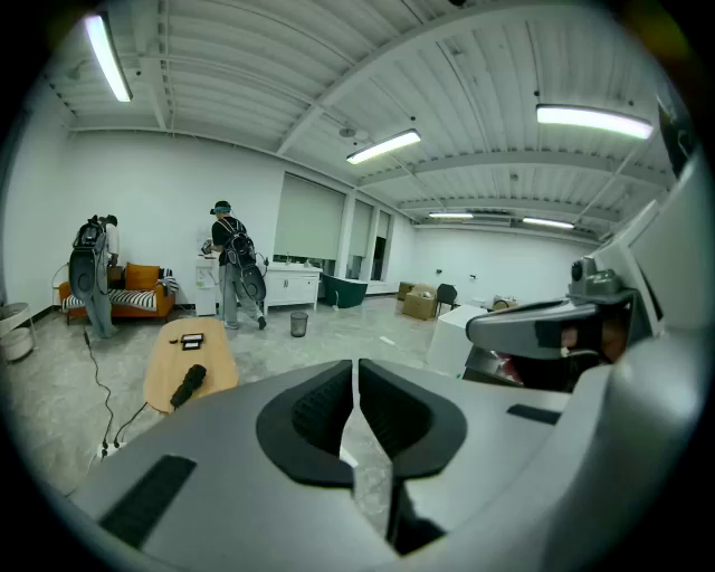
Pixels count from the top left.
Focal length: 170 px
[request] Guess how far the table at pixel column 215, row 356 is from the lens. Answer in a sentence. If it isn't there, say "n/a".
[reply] The z-distance from the camera to the table at pixel column 215, row 356 is 0.73 m.
